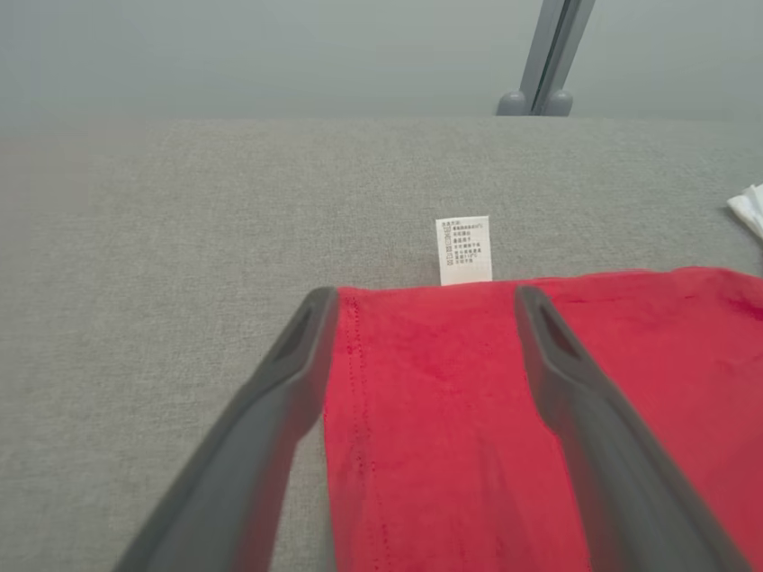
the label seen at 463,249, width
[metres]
0.026m

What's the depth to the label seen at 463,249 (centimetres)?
21.4cm

